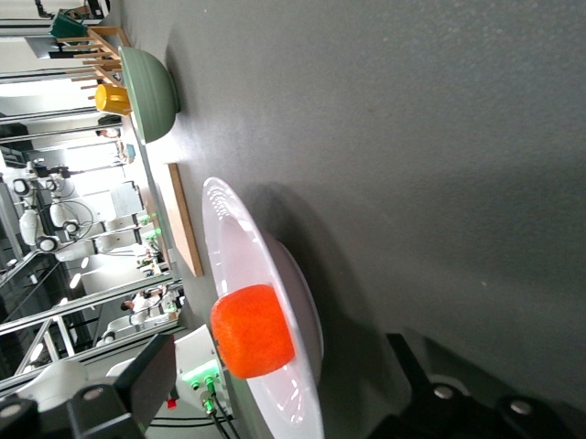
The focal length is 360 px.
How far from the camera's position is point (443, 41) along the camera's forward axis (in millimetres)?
101

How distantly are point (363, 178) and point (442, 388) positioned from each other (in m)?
0.084

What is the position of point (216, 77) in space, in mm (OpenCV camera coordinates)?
(-69, -124, 305)

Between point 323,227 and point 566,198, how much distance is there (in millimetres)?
124

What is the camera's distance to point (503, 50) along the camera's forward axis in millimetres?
87

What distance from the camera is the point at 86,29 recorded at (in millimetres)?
972

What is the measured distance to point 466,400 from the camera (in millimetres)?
102

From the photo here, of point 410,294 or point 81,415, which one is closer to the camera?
point 81,415

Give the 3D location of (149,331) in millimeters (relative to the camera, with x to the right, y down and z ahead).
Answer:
(-609, 462, 1467)

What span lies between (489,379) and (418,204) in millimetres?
63

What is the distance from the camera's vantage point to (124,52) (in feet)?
1.488

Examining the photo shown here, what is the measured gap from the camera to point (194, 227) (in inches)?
26.56

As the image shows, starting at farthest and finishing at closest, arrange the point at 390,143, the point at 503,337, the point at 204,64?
1. the point at 204,64
2. the point at 390,143
3. the point at 503,337

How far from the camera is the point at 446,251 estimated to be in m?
0.120

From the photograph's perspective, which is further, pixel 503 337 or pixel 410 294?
pixel 410 294

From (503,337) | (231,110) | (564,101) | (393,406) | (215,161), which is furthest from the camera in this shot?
(215,161)

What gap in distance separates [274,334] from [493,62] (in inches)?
7.56

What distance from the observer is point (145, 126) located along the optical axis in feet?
1.540

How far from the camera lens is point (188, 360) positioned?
2.630ft

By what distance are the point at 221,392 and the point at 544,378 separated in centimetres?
82.7

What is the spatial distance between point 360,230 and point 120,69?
1037 millimetres

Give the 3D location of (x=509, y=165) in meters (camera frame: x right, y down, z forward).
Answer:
(0.056, -0.015, 0.093)

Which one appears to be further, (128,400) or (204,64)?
(204,64)
